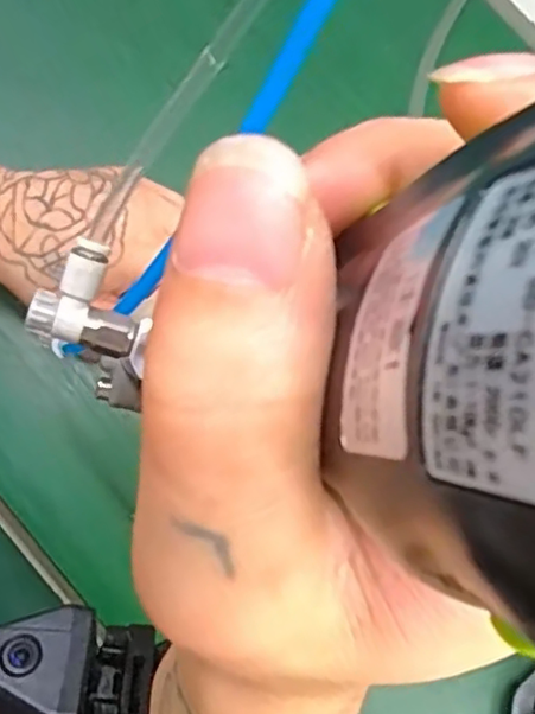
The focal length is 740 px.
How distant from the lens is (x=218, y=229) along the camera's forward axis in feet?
0.256

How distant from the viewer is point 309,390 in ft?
0.262

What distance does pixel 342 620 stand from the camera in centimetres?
10.4

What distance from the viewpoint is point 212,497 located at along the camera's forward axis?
3.17 inches

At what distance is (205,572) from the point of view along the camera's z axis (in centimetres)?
8.8

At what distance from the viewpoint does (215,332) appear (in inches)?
3.05

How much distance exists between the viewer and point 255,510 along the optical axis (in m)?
0.082

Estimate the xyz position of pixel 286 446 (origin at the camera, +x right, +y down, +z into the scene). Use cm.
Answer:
(0.2, 1.0, 8.0)

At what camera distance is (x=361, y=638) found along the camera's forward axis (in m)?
0.104

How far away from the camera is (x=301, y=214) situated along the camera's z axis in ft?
0.258
